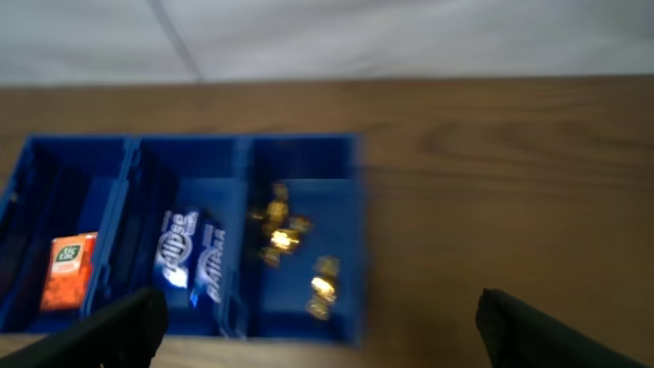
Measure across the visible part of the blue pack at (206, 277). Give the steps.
Real span ≈ 7.7 cm
Endpoints: (205, 313), (209, 223)
Apparent span = √((209 − 205)² + (313 − 223)²) = 90 px
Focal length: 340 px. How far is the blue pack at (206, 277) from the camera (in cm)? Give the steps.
Depth = focal length × real span / apparent span = 340 × 7.7 / 90 = 29.1 cm
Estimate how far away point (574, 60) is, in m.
0.366
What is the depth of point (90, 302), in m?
0.229
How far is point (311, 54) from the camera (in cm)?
35.6
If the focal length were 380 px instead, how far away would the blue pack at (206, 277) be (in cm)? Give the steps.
Depth = focal length × real span / apparent span = 380 × 7.7 / 90 = 32.5 cm
